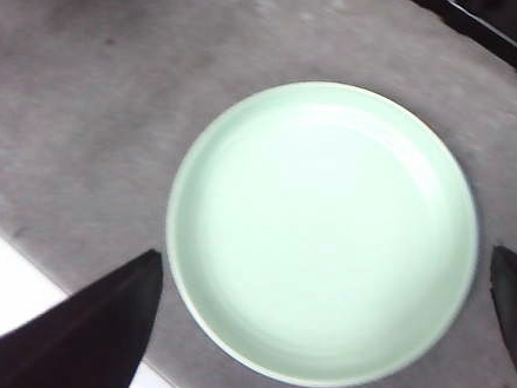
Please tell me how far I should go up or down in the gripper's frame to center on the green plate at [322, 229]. It's 124mm down.
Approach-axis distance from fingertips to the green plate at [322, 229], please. 223mm from the fingertips.
